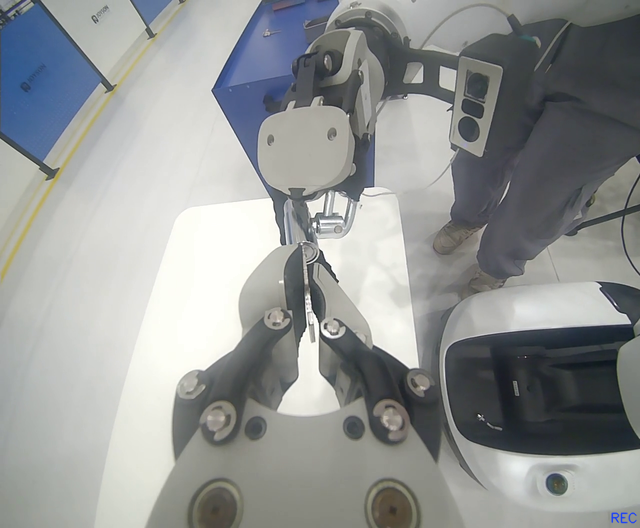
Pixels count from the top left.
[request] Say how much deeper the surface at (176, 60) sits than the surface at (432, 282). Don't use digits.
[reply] one hundred sixty-seven centimetres
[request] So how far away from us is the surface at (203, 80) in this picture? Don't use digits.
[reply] two hundred thirty-five centimetres
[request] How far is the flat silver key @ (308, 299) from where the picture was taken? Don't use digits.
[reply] twelve centimetres
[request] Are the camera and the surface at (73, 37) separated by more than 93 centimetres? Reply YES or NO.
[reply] YES
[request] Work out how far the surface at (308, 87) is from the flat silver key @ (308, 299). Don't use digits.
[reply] twelve centimetres
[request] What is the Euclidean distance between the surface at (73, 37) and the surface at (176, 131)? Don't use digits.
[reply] two hundred one centimetres
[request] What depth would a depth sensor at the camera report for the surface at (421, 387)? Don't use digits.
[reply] seven centimetres
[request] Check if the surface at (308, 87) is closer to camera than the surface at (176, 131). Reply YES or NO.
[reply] YES
